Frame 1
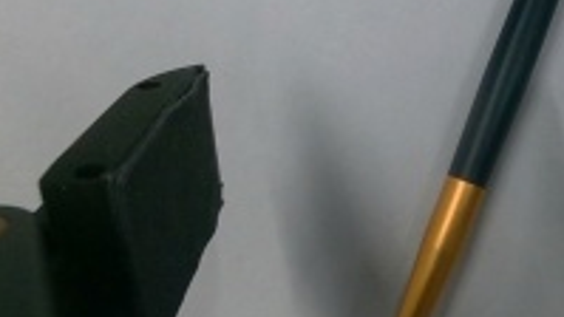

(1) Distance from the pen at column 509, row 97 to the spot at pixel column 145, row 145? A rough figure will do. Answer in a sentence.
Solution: The distance separating the spot at pixel column 145, row 145 and the pen at column 509, row 97 is roughly 7 centimeters.
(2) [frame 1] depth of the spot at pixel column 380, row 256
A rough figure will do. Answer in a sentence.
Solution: The spot at pixel column 380, row 256 appears at a camera distance of 12 centimeters.
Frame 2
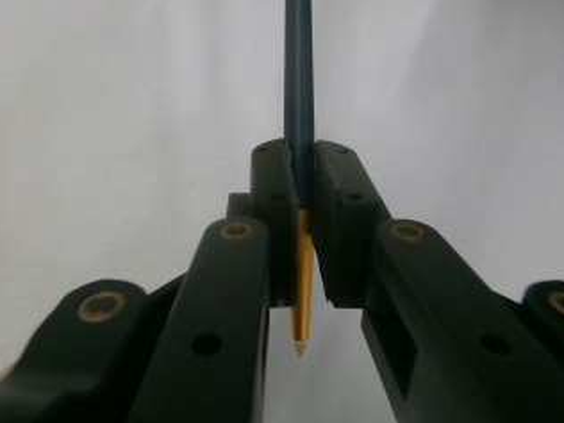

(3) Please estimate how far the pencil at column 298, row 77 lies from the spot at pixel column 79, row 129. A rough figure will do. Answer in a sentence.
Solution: The actual distance between the pencil at column 298, row 77 and the spot at pixel column 79, row 129 is close to 11 centimeters.
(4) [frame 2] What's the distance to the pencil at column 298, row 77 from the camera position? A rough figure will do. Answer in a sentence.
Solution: The pencil at column 298, row 77 lies at roughly 10 centimeters from the camera.
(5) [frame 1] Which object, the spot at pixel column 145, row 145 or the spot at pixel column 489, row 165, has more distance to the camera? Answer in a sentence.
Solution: Ranking the spot at pixel column 145, row 145 and the spot at pixel column 489, row 165 by depth, the farther comes out as the spot at pixel column 489, row 165.
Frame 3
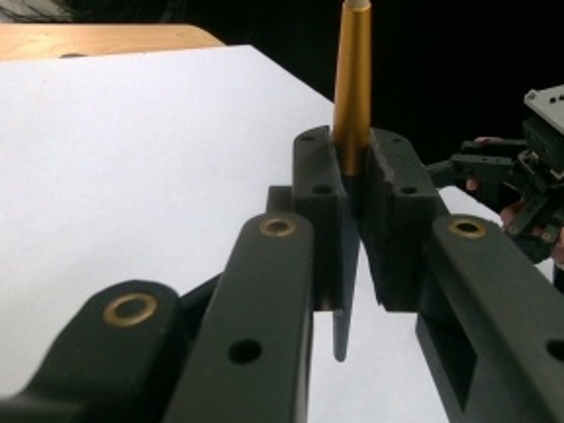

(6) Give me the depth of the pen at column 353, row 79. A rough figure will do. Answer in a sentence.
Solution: In camera coordinates, the pen at column 353, row 79 has a depth of 10 centimeters.
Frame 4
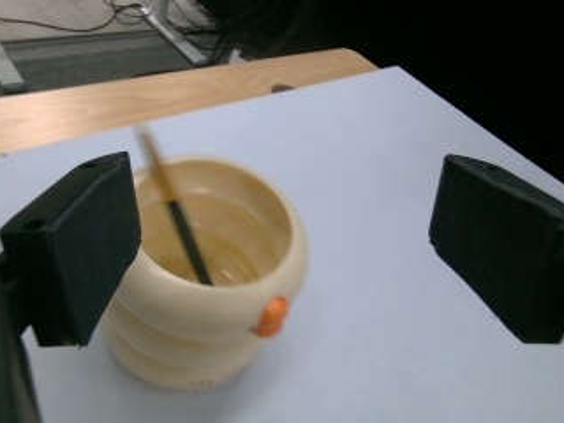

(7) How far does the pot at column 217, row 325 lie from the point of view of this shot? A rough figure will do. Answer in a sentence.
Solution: Relative to the camera, the pot at column 217, row 325 sits at a depth of 16 centimeters.
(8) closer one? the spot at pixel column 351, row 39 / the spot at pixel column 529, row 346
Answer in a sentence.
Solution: Weighing the spot at pixel column 351, row 39 against the spot at pixel column 529, row 346 for camera distance, the nearer is the spot at pixel column 529, row 346.
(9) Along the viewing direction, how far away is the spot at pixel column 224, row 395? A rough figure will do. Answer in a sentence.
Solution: From the lens, the spot at pixel column 224, row 395 is about 22 centimeters away.
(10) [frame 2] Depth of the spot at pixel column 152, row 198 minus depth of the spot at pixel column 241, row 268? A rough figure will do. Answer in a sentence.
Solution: Behind the spot at pixel column 241, row 268, at a greater camera distance, sits the spot at pixel column 152, row 198, by 9 centimeters.
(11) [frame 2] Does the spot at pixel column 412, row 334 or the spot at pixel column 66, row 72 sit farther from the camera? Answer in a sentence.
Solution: Looking at the spot at pixel column 412, row 334 and the spot at pixel column 66, row 72, the one further back is the spot at pixel column 66, row 72.
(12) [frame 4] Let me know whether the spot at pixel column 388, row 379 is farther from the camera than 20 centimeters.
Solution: yep
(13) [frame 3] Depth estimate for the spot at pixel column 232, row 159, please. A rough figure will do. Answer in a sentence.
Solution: From the lens, the spot at pixel column 232, row 159 is about 39 centimeters away.
